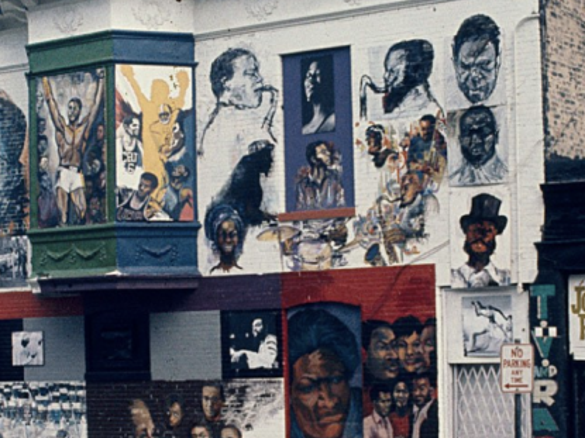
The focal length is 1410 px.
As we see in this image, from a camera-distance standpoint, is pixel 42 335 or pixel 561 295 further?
pixel 42 335

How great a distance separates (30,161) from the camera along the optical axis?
21.4m

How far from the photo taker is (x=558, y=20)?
18.8 meters

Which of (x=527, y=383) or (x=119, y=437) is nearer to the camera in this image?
(x=527, y=383)

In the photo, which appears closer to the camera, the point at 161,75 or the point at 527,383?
the point at 527,383

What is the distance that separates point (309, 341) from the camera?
780 inches

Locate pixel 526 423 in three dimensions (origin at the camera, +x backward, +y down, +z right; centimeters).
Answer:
(-1814, 262, 300)

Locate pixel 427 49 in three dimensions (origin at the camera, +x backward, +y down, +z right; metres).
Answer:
(-19.03, -2.26, 1.81)

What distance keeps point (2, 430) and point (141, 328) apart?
131 inches

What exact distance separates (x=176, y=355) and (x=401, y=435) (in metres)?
3.89

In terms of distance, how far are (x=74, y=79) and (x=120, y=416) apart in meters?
5.15

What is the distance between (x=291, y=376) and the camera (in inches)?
785

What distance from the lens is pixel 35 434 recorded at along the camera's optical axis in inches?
878

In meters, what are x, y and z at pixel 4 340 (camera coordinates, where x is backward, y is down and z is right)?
(-22.66, 1.97, -4.67)

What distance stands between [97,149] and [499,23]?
19.6 ft

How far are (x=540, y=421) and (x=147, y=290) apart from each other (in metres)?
6.28

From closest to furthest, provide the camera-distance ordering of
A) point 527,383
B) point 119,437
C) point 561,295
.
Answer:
point 527,383 → point 561,295 → point 119,437

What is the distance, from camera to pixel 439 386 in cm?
1865

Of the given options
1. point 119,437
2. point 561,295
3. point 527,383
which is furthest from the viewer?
point 119,437

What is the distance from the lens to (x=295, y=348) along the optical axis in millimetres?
19943

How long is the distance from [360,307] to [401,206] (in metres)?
1.51

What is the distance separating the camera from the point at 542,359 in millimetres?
18012

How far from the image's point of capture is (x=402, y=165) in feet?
62.9
